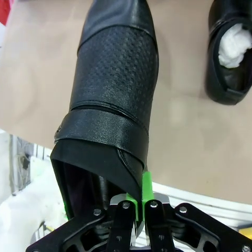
Camera distance of the spot at pixel column 248, row 68?
(A) 0.10 m
(B) 0.25 m
(C) 0.16 m
Answer: (B) 0.25 m
Guess how far the textured shoe located at column 117, row 89 is from the lens.
(A) 0.06 m
(B) 0.13 m
(C) 0.25 m
Answer: (B) 0.13 m
Depth-wise, how much farther is the spot at pixel column 129, row 152 than the spot at pixel column 48, row 244?
(A) 0.04 m
(B) 0.09 m
(C) 0.17 m
(D) 0.02 m
Answer: (A) 0.04 m
From the spot at pixel column 162, row 88, how far is the textured shoe located at column 117, row 89?
(A) 0.04 m
(B) 0.13 m
(C) 0.23 m
(D) 0.08 m
Answer: (C) 0.23 m
